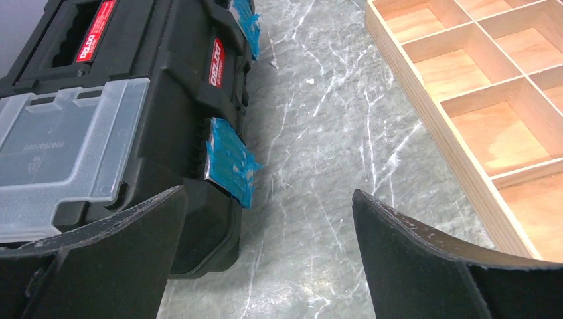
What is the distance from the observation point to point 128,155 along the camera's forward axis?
18.8 cm

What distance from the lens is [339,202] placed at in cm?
36.4

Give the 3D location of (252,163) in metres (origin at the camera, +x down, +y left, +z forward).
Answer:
(0.002, 0.032, 0.324)

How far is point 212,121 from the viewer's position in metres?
0.261

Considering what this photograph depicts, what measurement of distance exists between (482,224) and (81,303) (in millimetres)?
377

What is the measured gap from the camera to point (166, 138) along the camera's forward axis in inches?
8.37

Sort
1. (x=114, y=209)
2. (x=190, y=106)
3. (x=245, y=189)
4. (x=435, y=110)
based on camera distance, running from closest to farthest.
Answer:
(x=114, y=209)
(x=190, y=106)
(x=245, y=189)
(x=435, y=110)

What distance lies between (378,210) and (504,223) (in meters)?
0.260

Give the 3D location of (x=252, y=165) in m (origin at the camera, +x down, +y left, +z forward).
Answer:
(0.004, 0.031, 0.321)

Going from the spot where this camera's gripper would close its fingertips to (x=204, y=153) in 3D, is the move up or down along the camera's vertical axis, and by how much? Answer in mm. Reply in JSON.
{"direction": "up", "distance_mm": 24}

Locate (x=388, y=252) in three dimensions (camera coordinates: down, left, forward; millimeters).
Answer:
(32, -38, 100)

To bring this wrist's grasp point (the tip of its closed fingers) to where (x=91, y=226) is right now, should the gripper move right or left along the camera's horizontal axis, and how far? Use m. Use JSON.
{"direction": "left", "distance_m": 0.055}

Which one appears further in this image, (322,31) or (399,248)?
(322,31)

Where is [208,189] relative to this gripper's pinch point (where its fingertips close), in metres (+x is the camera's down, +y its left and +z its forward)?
(0.004, 0.051, 0.076)

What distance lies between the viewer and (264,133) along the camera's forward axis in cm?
43.4

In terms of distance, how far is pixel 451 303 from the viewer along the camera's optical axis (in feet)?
0.210

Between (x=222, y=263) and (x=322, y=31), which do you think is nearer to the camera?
(x=222, y=263)

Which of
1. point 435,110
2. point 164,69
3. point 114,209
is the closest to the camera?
point 114,209

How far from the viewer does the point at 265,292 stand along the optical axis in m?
0.331

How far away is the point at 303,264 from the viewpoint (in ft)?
1.109

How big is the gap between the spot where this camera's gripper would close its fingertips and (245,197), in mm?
146

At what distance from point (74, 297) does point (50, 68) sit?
0.261m

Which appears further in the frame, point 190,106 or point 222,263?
point 222,263

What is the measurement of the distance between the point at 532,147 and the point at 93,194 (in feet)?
1.522

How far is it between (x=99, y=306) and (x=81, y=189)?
0.129m

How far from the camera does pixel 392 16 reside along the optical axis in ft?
1.616

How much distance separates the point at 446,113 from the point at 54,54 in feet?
1.378
